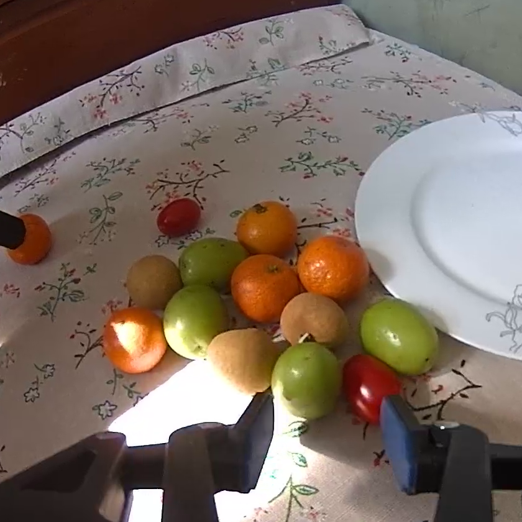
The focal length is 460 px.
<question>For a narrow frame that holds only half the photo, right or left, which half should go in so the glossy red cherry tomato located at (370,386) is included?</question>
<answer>right</answer>
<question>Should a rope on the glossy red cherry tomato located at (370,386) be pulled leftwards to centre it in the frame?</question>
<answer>yes</answer>
